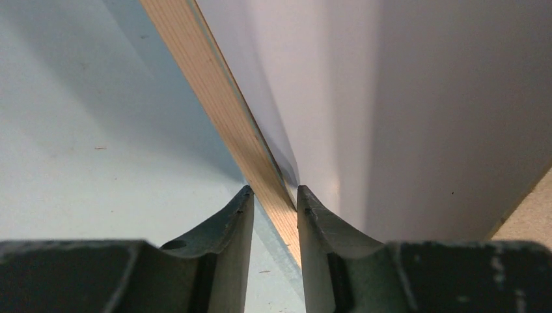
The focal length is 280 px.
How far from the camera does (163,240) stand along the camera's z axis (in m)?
0.16

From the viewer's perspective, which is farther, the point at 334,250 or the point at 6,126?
the point at 6,126

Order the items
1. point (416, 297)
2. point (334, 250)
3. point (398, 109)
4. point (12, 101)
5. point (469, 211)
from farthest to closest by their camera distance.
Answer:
point (469, 211) > point (398, 109) > point (12, 101) > point (334, 250) > point (416, 297)

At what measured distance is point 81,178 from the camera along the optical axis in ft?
0.43

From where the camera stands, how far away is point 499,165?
7.59 inches

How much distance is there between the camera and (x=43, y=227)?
13.9 centimetres

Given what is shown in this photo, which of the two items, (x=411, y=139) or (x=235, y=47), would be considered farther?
(x=411, y=139)

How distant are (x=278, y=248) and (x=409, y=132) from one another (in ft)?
0.35

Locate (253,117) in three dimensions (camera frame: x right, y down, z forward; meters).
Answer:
(-0.012, -0.019, 0.132)

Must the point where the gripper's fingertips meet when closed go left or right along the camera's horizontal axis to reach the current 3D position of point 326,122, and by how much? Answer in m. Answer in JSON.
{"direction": "right", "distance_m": 0.027}

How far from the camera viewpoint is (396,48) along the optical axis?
0.446 feet

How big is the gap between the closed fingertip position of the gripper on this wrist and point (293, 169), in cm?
1.6

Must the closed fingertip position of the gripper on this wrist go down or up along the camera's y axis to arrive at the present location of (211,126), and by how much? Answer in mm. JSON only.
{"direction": "up", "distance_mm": 33}

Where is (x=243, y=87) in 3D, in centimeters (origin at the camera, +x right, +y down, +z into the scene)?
(-1.5, -3.1, 12.5)

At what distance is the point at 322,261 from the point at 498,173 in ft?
0.65

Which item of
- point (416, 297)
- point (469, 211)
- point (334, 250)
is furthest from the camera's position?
point (469, 211)

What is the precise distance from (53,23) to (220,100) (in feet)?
0.22

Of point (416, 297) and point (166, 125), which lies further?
point (166, 125)

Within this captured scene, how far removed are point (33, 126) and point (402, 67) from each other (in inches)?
6.75

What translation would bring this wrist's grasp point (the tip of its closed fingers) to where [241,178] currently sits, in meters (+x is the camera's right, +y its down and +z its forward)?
(-0.018, -0.007, 0.002)

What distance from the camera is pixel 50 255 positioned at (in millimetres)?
33

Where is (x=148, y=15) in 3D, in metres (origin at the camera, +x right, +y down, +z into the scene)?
(-0.045, -0.050, 0.098)

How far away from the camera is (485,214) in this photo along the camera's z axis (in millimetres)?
215

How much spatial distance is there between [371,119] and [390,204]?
0.07 meters

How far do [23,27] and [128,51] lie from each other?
34 millimetres

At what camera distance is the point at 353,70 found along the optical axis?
0.14 meters

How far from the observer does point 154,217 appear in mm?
151
